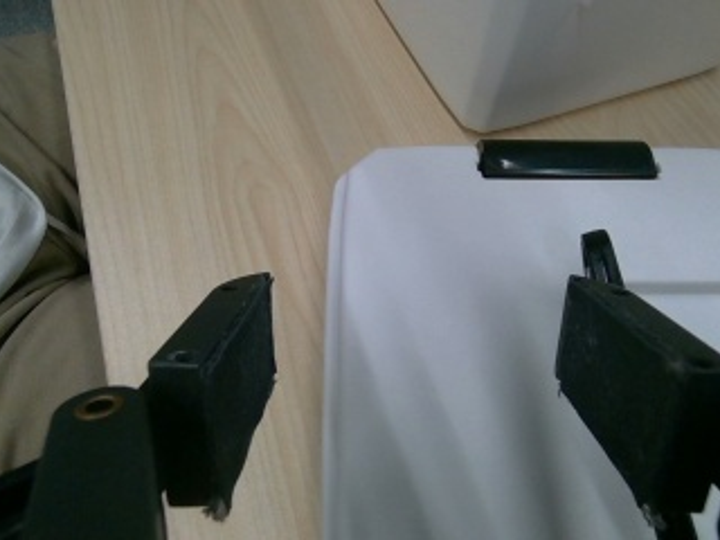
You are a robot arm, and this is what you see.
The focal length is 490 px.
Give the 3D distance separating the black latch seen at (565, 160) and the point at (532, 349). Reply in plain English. The straight-line distance between the black latch seen at (565, 160) and the point at (532, 349) is 7.5 cm.
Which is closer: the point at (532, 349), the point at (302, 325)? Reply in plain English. Comparing how far the point at (532, 349) and the point at (302, 325) are from the camera, the nearer is the point at (532, 349).
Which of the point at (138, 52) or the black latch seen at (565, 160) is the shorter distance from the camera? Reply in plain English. Between the point at (138, 52) and the black latch seen at (565, 160), the one that comes first in depth is the black latch seen at (565, 160).
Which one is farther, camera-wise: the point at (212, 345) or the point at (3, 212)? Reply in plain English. From the camera's viewpoint, the farther of the point at (212, 345) and the point at (3, 212) is the point at (3, 212).
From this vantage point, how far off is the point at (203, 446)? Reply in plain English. Seen from the camera, the point at (203, 446) lies at a depth of 7.0 cm.
